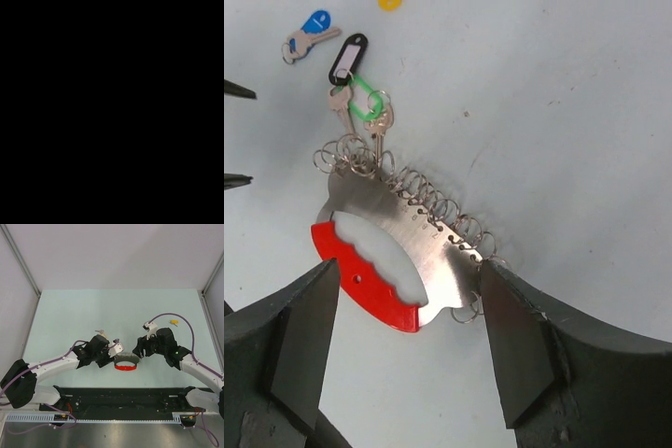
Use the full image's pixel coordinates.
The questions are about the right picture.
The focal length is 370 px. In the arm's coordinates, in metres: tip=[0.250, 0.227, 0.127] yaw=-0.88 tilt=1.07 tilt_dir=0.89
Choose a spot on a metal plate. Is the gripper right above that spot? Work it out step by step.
Metal plate: at (408, 234)
Going straight down, the gripper lands at: (465, 272)
Error right in the picture: about -0.042 m
Error up in the picture: about 0.028 m
Picture right, in the arm's axes = (cos(yaw), sin(yaw)) = (cos(-0.88), sin(-0.88)) = (0.637, -0.771)
Picture up, in the arm's axes = (-sin(yaw), cos(yaw)) = (0.771, 0.637)
Move = error right * picture right + error up * picture up = -0.042 * (0.637, -0.771) + 0.028 * (0.771, 0.637) = (-0.005, 0.050) m
Goal = tip + move = (0.250, 0.227) + (-0.005, 0.050) = (0.245, 0.277) m
Length of the move = sqrt((-0.005)^2 + 0.050^2) = 0.050 m
Lined up (within 0.02 m)? 0.050 >= 0.02, so no
